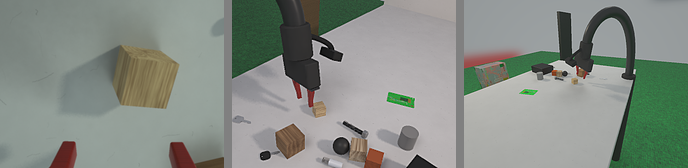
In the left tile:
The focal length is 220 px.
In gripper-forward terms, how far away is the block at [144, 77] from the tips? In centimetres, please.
About 1.6 cm, forward only.
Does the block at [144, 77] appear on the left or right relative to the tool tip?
right
